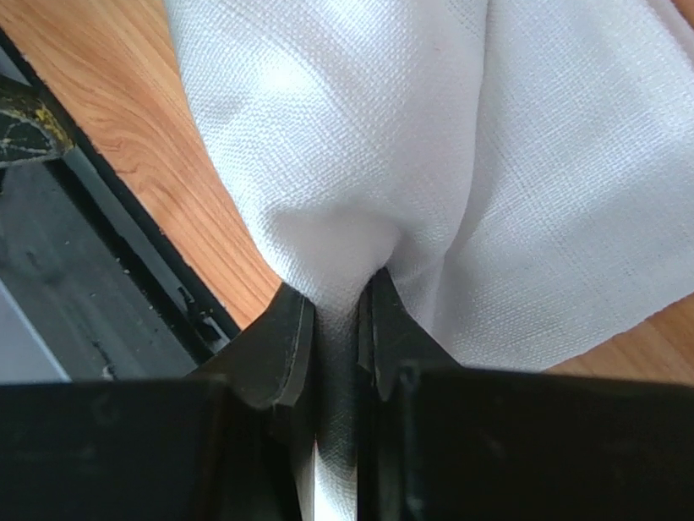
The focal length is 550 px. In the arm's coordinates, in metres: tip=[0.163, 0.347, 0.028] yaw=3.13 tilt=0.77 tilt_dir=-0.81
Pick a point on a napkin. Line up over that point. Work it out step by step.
Napkin: at (437, 78)
Spot straight below the gripper: (366, 256)
Offset right in the image ~ 0.030 m
Offset up in the image ~ 0.055 m
Image right, in the arm's axes = (cos(yaw), sin(yaw)) = (cos(3.13), sin(3.13)) = (-1.000, 0.012)
Image up, in the arm's axes = (-sin(yaw), cos(yaw)) = (-0.012, -1.000)
Move = offset right * image right + offset up * image up = 0.030 * (-1.000, 0.012) + 0.055 * (-0.012, -1.000) = (-0.031, -0.055) m
Target = tip + move = (0.163, 0.347) + (-0.031, -0.055) = (0.132, 0.292) m
Distance to move = sqrt((-0.031)**2 + (-0.055)**2) = 0.063 m
Lined up before moving (within 0.02 m)? 0.063 >= 0.02, so no
